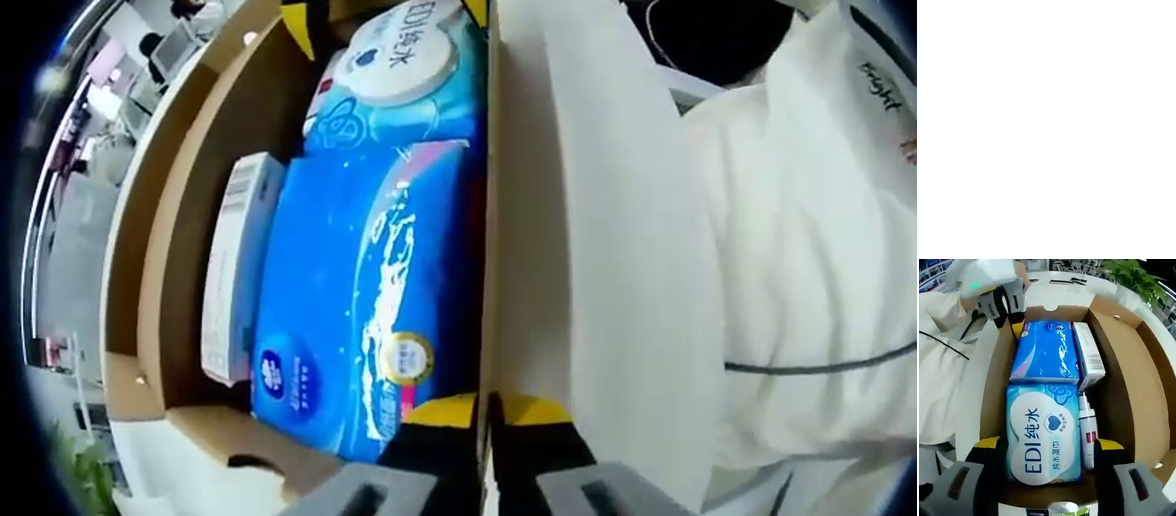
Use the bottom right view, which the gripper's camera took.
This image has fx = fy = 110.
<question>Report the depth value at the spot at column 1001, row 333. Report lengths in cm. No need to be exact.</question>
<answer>14 cm</answer>
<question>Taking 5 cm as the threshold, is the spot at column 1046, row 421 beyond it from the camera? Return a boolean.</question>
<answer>True</answer>
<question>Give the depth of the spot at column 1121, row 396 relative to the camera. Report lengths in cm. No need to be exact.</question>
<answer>11 cm</answer>
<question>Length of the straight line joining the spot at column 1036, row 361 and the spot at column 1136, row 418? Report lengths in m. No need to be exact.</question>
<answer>0.14 m</answer>
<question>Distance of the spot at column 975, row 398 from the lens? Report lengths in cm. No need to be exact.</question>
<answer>19 cm</answer>
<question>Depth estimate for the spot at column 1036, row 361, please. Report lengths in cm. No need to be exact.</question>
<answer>15 cm</answer>
